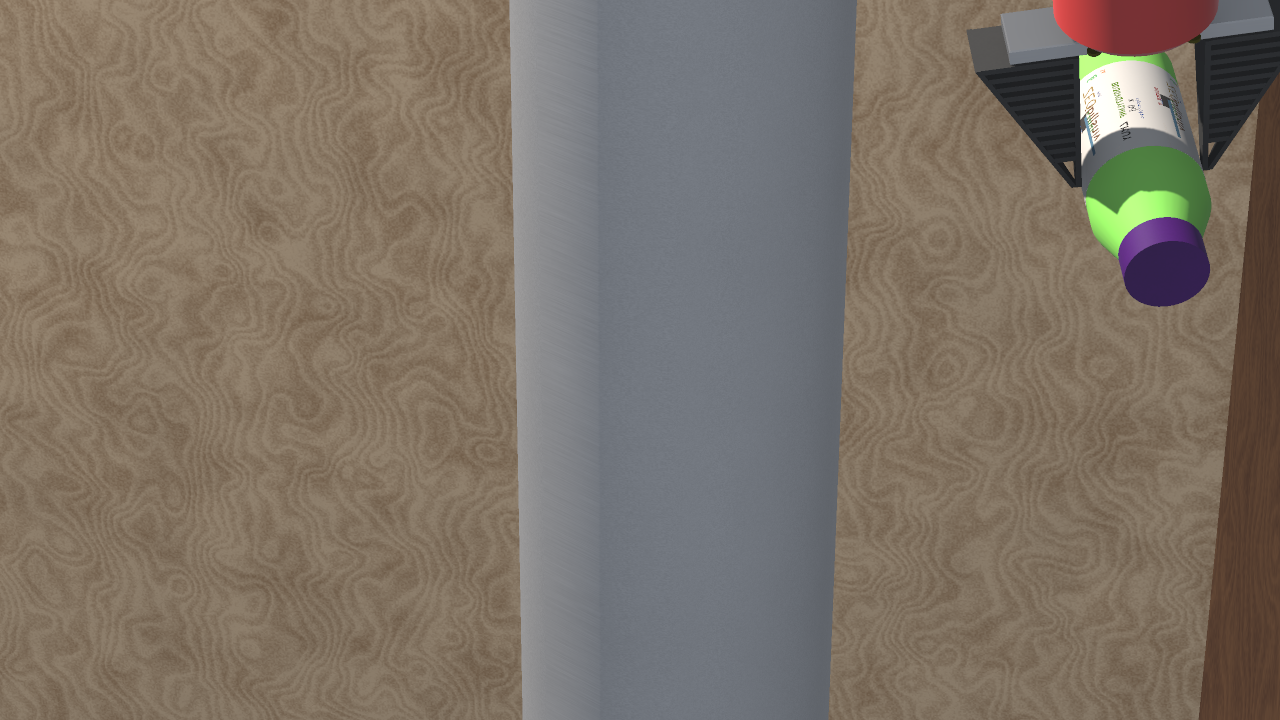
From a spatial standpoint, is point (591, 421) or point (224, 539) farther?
point (224, 539)

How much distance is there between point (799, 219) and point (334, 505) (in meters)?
0.767

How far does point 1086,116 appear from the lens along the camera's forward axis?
1.128m

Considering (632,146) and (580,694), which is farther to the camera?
(580,694)

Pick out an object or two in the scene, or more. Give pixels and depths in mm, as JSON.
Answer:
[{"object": "bottle", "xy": [1143, 176], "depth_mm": 1090}]

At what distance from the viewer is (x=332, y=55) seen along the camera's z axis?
127.7 centimetres

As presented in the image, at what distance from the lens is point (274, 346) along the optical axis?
1.358 metres

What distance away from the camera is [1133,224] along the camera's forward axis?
1085 millimetres

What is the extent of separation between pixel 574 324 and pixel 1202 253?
46.0cm

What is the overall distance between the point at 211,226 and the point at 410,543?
175 mm

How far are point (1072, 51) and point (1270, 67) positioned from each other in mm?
73

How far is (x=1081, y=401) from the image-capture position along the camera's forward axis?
50.90 inches

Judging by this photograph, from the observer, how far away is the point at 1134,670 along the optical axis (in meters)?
1.359

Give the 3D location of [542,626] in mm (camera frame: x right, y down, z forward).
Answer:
(-22, 61, 714)

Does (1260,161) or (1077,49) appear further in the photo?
(1260,161)

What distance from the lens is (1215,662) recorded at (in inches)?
113.74

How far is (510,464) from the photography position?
53.79 inches

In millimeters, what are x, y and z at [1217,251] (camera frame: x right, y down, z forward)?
(231, -43, 1244)
